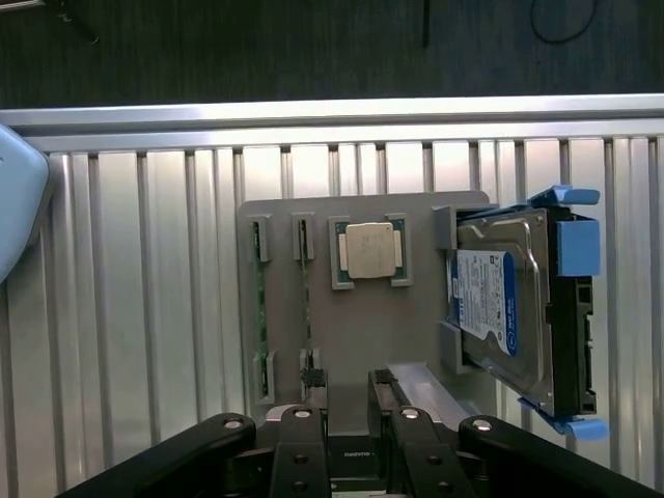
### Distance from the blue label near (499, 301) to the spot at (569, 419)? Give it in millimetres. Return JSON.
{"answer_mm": 72}

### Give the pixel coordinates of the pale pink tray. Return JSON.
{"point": null}

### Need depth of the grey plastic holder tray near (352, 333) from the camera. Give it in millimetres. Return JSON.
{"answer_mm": 338}

